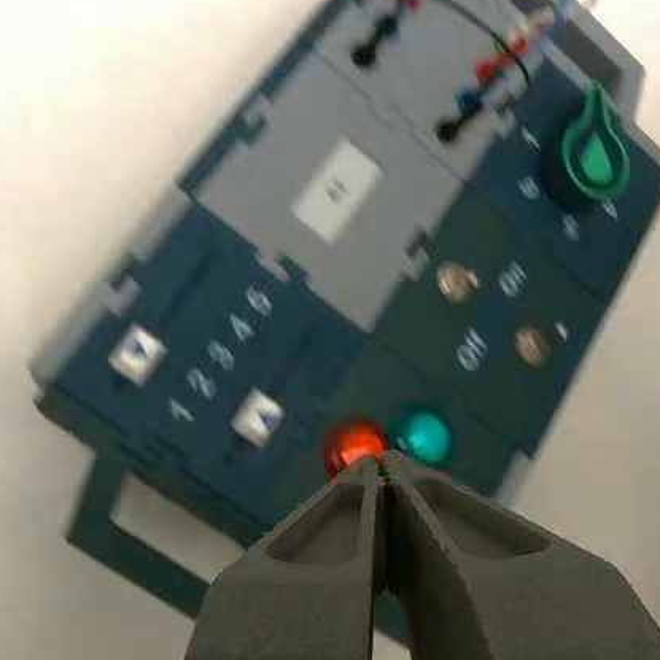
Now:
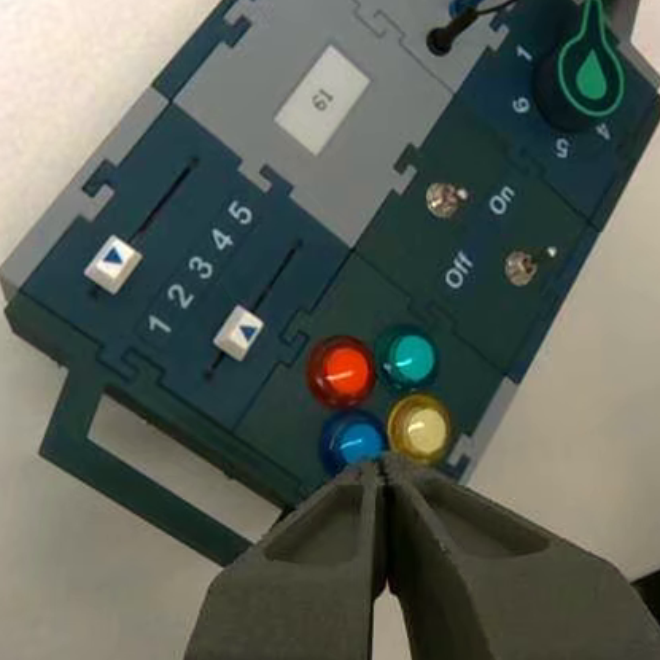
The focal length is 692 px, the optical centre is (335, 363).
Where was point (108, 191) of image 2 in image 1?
[135, 287]
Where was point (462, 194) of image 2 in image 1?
[472, 275]
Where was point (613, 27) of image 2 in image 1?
[616, 109]
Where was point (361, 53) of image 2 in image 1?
[374, 145]
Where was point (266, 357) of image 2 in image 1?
[283, 440]
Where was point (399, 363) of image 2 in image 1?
[414, 442]
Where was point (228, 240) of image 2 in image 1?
[246, 328]
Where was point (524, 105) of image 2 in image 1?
[532, 188]
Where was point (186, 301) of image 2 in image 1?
[206, 387]
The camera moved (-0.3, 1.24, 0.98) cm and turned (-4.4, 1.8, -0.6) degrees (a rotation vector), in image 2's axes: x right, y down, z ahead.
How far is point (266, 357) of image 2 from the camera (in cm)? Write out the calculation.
Same point in image 1: (283, 440)
Lens distortion: small
Without the rotation = (283, 440) rotated by (4.4, -1.8, 0.6) degrees = (261, 386)
Parallax in y = 386 − 357 = 29 px
Pixels from centre = 386 − 363 = 23 px
Depth = (focal length × move down − pixels from centre × move ahead) / parallax = (692 × 1.24 − 23 × 0.98) / 29 = (858.08 − 22.54) / 29 = 835.54 / 29 = 28.8 cm
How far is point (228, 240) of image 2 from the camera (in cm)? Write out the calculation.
Same point in image 1: (246, 328)
Lens distortion: small
Without the rotation = (246, 328) rotated by (4.4, -1.8, 0.6) degrees = (224, 273)
Parallax in y = 273 − 240 = 33 px
Pixels from centre = 273 − 363 = -90 px
Depth = (focal length × move down − pixels from centre × move ahead) / parallax = (692 × 1.24 − (-90) × 0.98) / 33 = (858.08 − (-88.2)) / 33 = 946.28 / 33 = 28.7 cm
